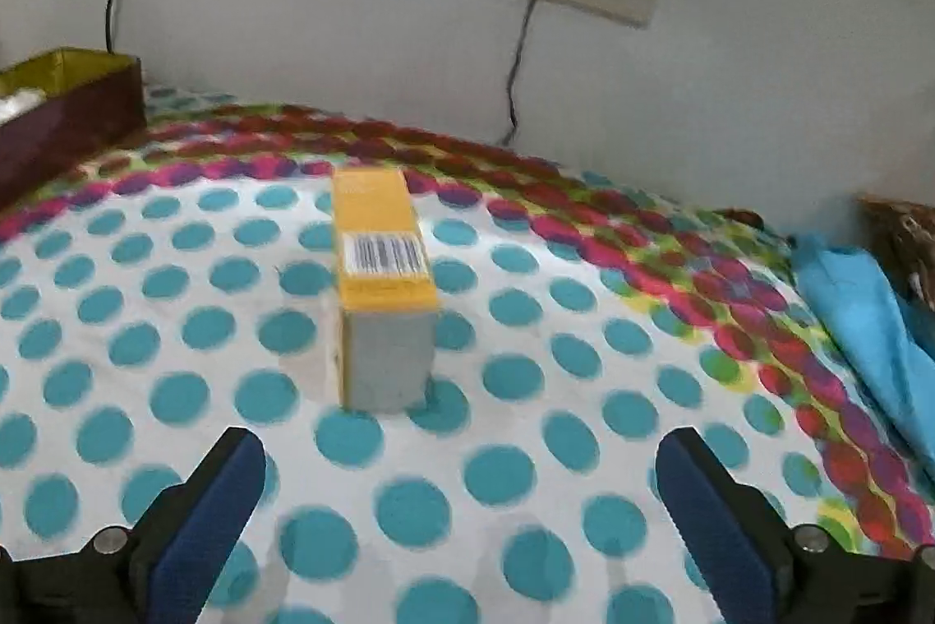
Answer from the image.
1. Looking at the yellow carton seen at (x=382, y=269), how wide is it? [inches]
1.2 inches
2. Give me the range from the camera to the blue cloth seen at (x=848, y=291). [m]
0.255 metres
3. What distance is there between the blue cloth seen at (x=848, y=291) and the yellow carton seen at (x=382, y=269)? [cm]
29.0 centimetres
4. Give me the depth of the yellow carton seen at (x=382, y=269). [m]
0.156 metres
